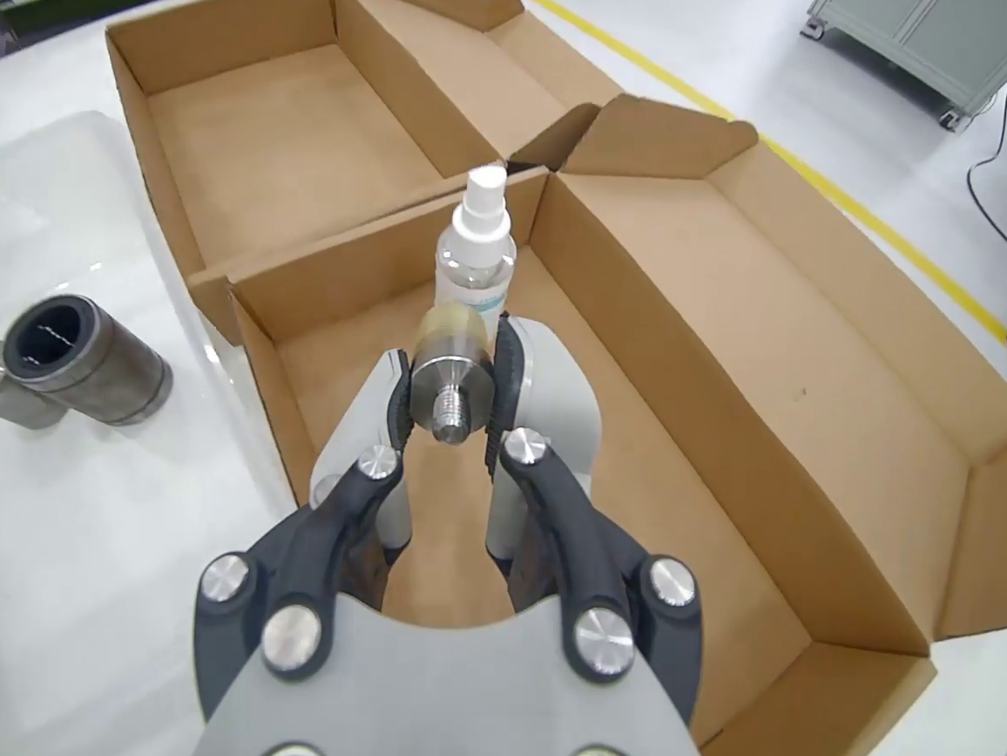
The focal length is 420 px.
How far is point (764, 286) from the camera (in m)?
0.29
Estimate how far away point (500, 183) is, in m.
0.16
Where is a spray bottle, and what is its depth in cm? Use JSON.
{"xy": [474, 251], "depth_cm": 18.6}
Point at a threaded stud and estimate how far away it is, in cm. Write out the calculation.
Pixel: (446, 380)
Endpoints: (411, 374), (489, 374)
Size in pixels = 489 - 411 = 78 px
Actual size: about 2.2 cm
Depth = focal length * actual size / size in pixels = 420 * 2.2 / 78 = 11.8 cm
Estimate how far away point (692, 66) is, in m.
1.65
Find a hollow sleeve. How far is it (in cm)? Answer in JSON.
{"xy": [86, 362], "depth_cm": 19.8}
